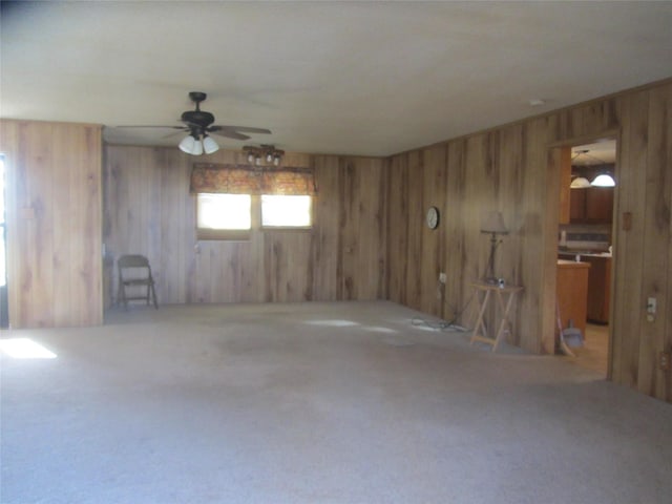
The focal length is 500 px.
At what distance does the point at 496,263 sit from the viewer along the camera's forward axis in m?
5.50

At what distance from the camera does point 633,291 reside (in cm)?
382

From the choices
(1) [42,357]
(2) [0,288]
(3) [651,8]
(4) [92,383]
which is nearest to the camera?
(3) [651,8]

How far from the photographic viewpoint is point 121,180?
7.11m

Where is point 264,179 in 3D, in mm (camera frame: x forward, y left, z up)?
(7613, 1101, 1118)

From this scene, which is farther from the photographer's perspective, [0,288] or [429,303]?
[429,303]

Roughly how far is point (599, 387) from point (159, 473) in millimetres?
3213

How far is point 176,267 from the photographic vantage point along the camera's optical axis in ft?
24.1

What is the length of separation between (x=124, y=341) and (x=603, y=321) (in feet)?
18.7

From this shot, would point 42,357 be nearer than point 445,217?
Yes

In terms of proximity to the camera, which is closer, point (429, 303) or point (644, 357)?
point (644, 357)

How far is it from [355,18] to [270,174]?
17.1 ft

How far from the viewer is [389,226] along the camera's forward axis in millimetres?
8172

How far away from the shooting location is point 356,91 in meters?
4.02

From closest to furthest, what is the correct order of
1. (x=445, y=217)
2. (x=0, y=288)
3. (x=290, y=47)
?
(x=290, y=47), (x=0, y=288), (x=445, y=217)

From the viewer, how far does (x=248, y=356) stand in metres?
4.53

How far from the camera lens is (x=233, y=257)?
7586 millimetres

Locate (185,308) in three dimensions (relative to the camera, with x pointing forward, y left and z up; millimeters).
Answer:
(7039, 2133, -795)

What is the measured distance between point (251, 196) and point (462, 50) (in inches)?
200

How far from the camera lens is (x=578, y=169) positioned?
9055mm

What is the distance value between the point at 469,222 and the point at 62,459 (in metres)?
4.77

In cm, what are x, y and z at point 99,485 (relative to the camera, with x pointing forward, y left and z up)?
(232, 111, -109)

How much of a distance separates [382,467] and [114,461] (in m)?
1.37
